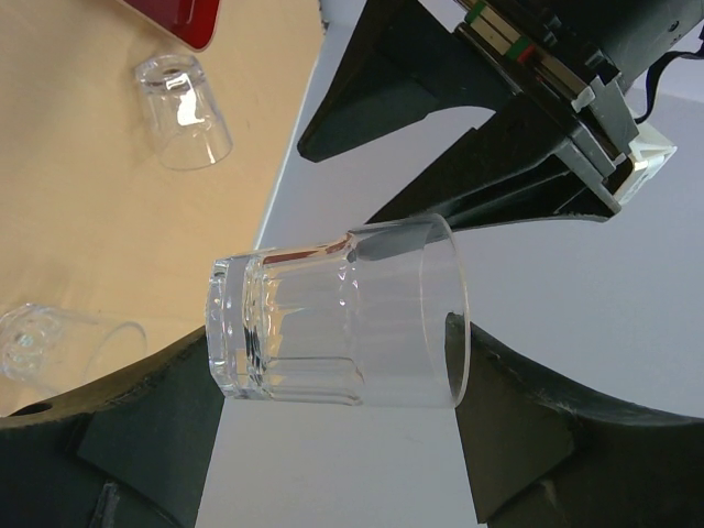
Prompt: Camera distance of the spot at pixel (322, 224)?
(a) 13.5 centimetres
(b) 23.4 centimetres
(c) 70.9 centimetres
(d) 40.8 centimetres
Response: c

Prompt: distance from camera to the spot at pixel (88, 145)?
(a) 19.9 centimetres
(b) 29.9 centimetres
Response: b

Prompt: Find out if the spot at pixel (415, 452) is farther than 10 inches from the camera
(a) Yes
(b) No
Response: a

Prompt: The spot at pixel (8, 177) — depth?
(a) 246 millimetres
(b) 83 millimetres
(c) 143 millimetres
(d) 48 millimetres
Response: a

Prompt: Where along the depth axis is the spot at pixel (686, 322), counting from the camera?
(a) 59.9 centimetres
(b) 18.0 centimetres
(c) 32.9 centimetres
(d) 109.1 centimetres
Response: a

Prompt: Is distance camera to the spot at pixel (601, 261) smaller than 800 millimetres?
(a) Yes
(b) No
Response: a

